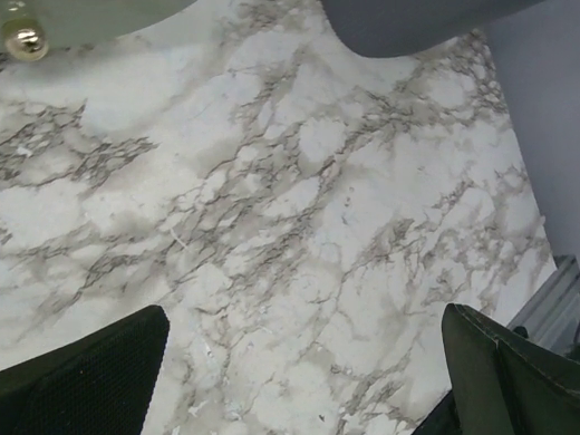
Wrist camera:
[INFO] distance, fingertips to the shiny knob at column 25, row 38: 25 cm.
